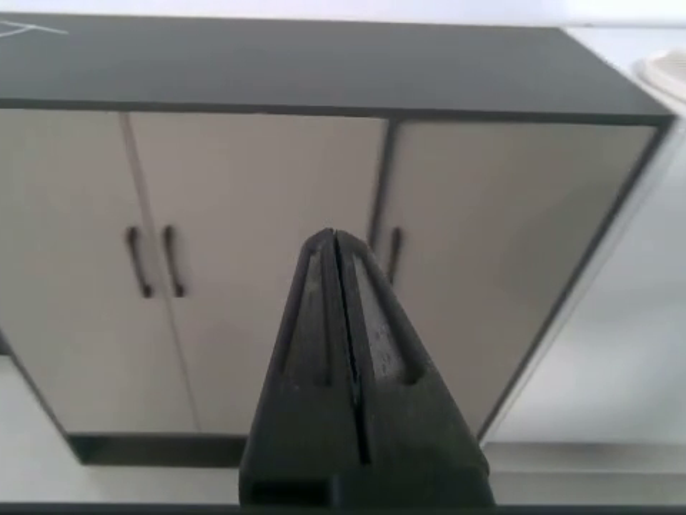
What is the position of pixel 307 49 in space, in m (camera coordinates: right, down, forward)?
(-0.039, -0.226, 0.507)

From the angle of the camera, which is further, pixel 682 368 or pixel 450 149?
pixel 682 368

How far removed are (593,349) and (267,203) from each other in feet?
1.73

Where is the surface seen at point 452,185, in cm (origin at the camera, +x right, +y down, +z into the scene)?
(10.7, -7.1, 47.5)

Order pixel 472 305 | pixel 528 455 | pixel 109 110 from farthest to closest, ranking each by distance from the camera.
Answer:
pixel 528 455 → pixel 472 305 → pixel 109 110

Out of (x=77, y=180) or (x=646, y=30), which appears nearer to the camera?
(x=77, y=180)

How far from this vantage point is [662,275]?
23.19 inches

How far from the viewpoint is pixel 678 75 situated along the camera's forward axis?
49.4 centimetres

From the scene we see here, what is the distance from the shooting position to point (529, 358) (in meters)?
0.69

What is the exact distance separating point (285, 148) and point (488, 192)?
207mm

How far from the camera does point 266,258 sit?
52.7cm

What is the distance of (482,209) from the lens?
49.5 centimetres

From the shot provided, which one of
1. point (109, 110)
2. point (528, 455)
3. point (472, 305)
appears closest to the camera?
point (109, 110)

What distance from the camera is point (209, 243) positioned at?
509mm

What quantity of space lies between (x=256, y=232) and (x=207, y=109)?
0.14 m

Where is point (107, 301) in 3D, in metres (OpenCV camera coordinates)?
(-0.302, 0.056, 0.571)

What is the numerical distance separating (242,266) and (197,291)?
0.254 ft

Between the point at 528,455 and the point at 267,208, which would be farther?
the point at 528,455

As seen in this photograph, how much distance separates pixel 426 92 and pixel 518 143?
0.316 feet

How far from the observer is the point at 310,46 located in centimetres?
51.5

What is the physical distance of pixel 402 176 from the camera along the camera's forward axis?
46.6 cm

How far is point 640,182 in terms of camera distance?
489 millimetres

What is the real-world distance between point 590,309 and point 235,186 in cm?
48.6
